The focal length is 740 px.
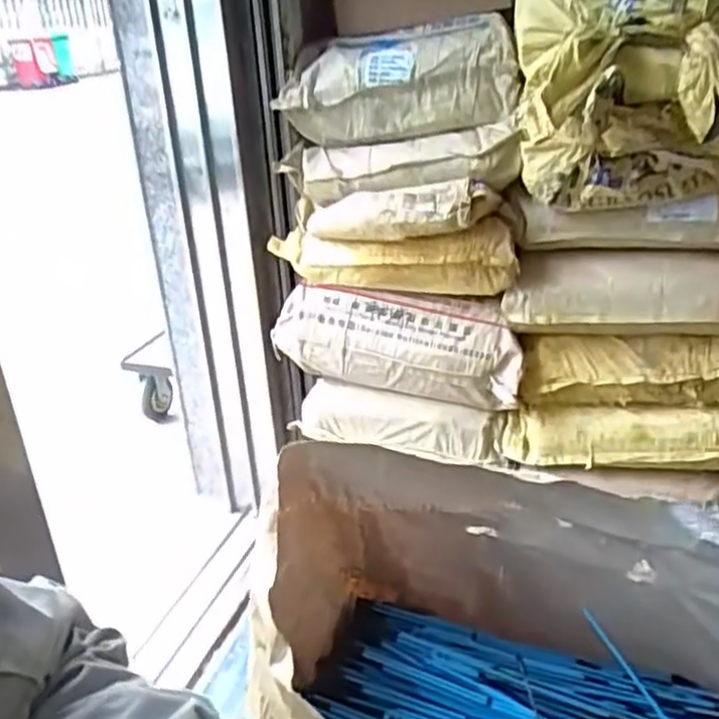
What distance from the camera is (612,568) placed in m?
0.614

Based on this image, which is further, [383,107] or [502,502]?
[383,107]

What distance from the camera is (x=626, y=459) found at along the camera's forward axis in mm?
1297

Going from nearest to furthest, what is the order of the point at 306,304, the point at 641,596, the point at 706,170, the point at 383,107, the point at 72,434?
the point at 641,596 → the point at 706,170 → the point at 383,107 → the point at 306,304 → the point at 72,434

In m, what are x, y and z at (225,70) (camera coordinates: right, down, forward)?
(-0.228, -0.490, 1.243)

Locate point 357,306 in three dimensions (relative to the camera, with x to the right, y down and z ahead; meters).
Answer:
(-0.003, -0.096, 1.333)

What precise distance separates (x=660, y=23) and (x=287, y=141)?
2.007 feet

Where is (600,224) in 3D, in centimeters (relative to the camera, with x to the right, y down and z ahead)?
(38.3, -21.5, 115.6)

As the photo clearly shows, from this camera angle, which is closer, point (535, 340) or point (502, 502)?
point (502, 502)

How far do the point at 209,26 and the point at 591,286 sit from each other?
2.508ft

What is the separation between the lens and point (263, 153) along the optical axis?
1291 millimetres

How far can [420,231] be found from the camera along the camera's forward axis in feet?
3.929

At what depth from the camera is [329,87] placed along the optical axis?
116.5 centimetres

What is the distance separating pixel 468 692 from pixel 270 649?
0.184m

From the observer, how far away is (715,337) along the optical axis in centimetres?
118.2

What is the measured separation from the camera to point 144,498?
2145mm

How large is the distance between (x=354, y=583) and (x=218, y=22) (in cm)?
93.7

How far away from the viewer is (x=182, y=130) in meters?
1.348

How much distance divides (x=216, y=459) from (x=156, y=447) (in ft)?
1.643

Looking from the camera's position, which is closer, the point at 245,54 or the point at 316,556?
the point at 316,556

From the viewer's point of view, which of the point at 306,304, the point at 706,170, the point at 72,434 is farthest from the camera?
the point at 72,434

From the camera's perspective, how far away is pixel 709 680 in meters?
0.609

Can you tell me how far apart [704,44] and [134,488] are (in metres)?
1.813
